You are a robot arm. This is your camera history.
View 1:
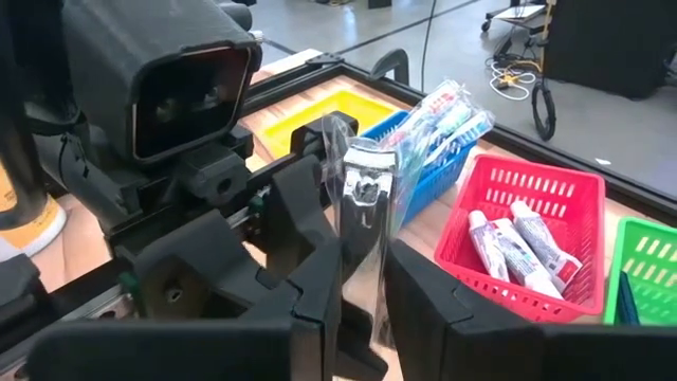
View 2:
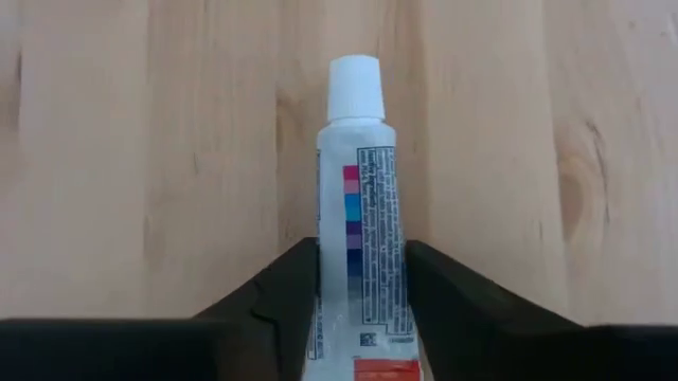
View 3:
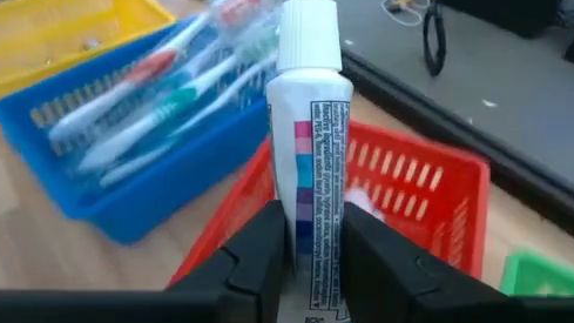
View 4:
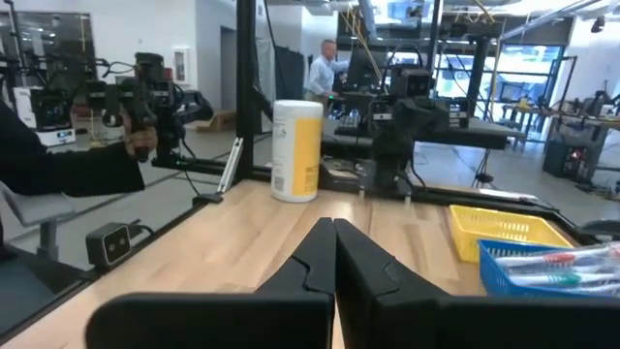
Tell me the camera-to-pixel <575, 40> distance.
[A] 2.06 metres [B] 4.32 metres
B
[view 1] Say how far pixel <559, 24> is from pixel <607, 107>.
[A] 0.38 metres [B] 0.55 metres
B
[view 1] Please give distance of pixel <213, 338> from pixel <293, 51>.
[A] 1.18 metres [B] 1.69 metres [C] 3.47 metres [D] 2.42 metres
C
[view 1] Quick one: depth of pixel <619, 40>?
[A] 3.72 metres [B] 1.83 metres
B
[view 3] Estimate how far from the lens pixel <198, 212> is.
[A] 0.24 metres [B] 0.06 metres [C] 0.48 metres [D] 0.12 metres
A
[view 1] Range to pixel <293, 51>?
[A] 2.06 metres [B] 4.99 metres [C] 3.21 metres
C
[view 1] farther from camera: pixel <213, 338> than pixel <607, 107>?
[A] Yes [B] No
B
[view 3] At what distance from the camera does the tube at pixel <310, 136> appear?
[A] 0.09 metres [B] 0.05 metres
A
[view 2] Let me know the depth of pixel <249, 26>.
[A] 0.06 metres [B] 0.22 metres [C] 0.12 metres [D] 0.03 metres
C
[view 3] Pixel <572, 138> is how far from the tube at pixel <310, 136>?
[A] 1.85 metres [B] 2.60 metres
A
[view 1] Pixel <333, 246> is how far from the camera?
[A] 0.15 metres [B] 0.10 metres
B
